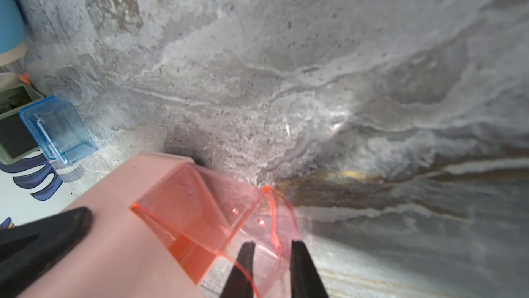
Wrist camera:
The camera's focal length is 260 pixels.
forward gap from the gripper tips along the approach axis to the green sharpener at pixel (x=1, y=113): 17 cm.
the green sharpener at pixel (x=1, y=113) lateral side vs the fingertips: Left.
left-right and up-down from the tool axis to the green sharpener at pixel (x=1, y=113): Left: 29 cm, down: 3 cm.
